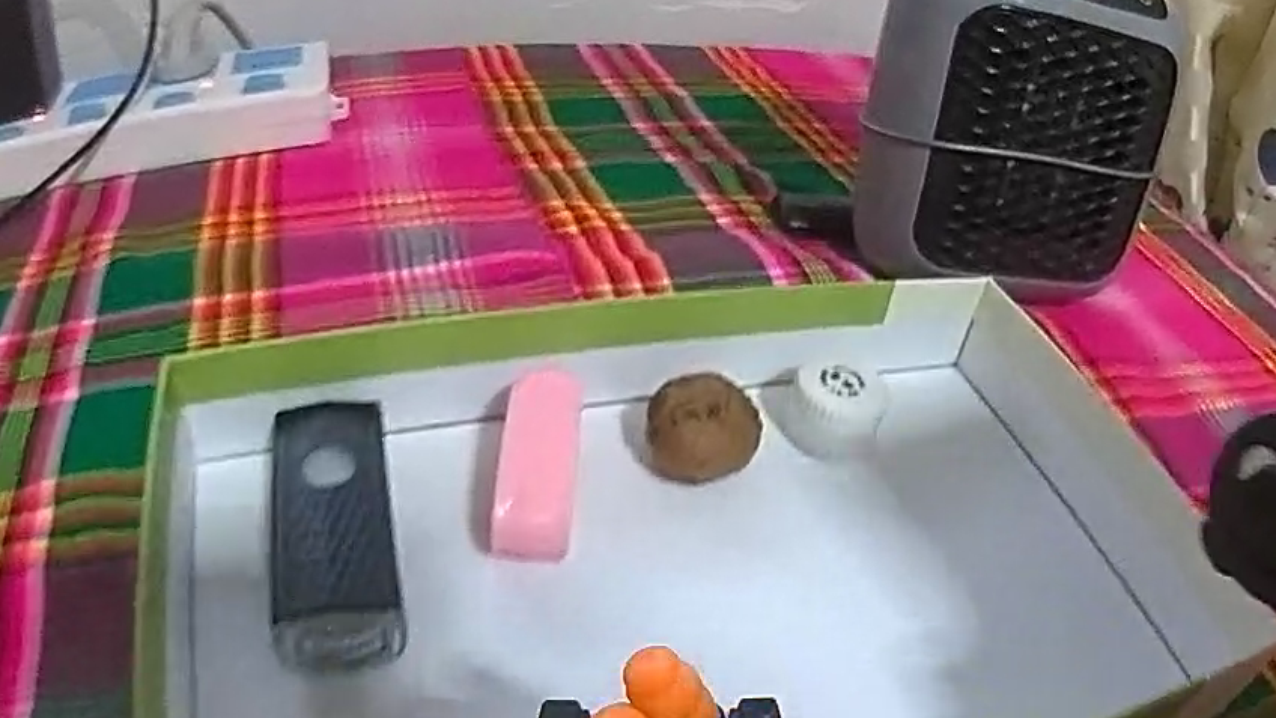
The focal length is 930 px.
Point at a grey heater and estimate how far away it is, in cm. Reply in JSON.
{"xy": [1019, 130], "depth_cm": 27.5}
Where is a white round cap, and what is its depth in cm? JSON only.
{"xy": [841, 404], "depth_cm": 24.1}
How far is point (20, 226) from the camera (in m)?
0.301
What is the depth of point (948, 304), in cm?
27.1
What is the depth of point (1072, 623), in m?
0.221
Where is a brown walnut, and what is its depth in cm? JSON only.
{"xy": [703, 431], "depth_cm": 22.5}
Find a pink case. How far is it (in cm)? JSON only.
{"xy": [533, 483], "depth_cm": 20.3}
